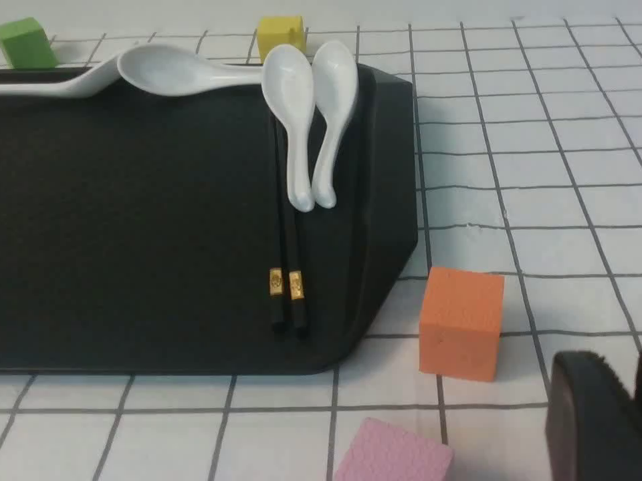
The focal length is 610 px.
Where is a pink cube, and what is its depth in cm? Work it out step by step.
Location: (394, 453)
Edges: (348, 449), (453, 449)
Size in the image = 453 − 348 = 105 px
True size ≈ 3.8 cm
Depth = focal length × true size / size in the image = 610 × 3.8 / 105 = 22.1 cm
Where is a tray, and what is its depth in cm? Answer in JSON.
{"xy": [99, 234], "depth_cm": 36.9}
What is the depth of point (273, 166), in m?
0.411
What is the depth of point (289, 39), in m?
0.505
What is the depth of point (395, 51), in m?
0.547
